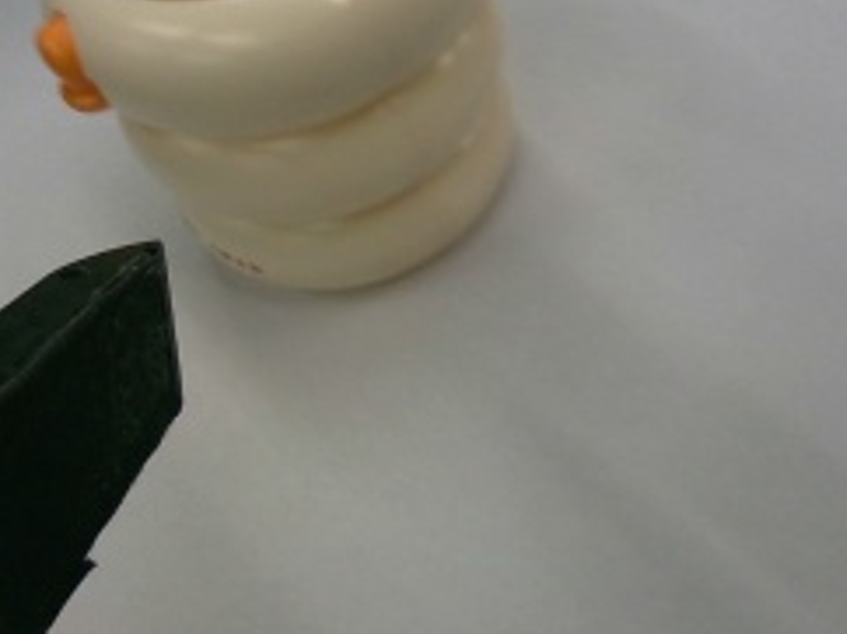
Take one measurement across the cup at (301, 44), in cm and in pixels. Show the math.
True size: about 9.6 cm
Endpoints: (61, 76), (495, 19)
Size in the image = sqrt((495 - 61)^2 + (76 - 19)^2) = 438 px
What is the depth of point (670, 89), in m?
0.249
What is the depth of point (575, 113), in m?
0.248
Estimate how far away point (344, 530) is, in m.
0.180
